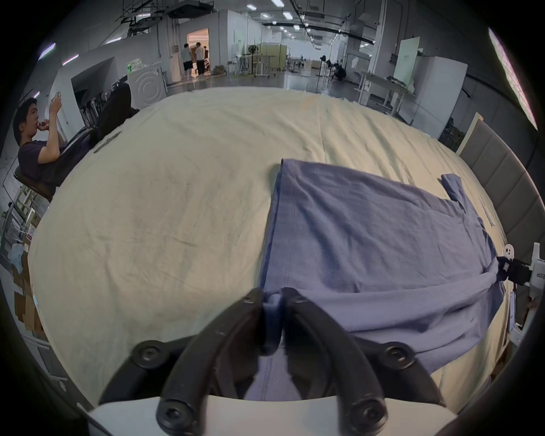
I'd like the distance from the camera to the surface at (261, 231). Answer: 18.0 cm
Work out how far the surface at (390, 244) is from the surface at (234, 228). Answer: 19.9 cm
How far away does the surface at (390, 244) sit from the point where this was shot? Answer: 17.4 cm
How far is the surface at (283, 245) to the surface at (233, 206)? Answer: 8.0 cm
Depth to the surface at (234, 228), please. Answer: 18.1 cm
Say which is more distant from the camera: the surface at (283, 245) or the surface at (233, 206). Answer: the surface at (233, 206)
